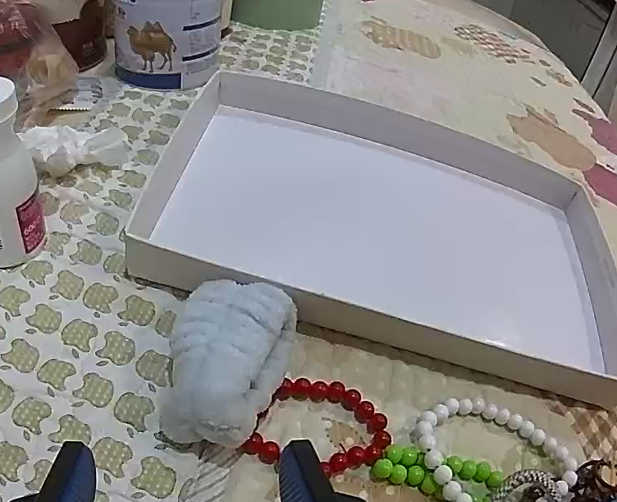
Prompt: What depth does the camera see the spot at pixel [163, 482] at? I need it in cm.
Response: 20 centimeters

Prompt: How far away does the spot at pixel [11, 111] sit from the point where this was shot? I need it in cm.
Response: 21 centimeters

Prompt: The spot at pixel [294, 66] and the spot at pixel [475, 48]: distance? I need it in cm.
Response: 35 centimeters

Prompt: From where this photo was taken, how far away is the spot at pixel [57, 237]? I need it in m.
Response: 0.28 meters

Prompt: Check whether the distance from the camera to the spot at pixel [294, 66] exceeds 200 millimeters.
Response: yep

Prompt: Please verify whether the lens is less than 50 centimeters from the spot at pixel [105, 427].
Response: yep

